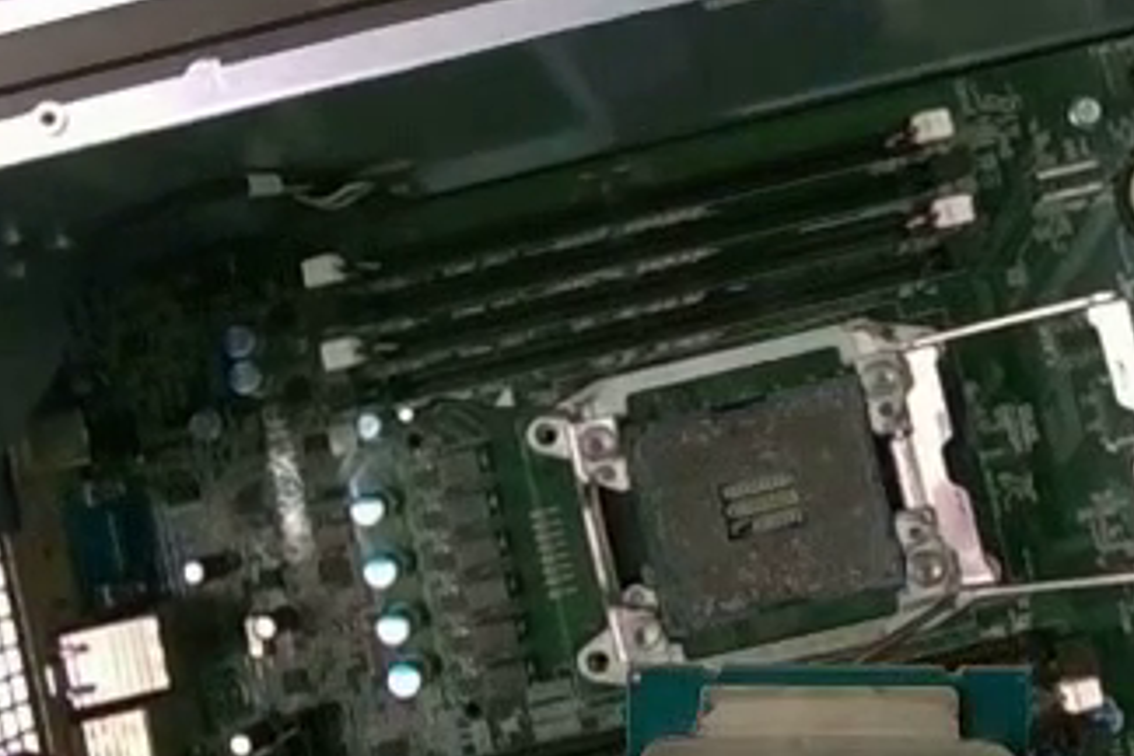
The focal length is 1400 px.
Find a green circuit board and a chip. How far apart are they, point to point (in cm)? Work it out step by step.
Green circuit board: pixel (320, 400), depth ≈ 33.8 cm
Chip: pixel (764, 505), depth ≈ 33.3 cm
Offset in the image plane ≈ 11.1 cm
Depth offset = 33.8 - 33.3 = 0.5 cm
Straight-line distance = √(offset in the image plane² + depth offset²) = √(11.1² + 0.5²) = 11.1 cm
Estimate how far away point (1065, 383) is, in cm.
33.6
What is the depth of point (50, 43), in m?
0.19
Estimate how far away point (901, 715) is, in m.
0.16
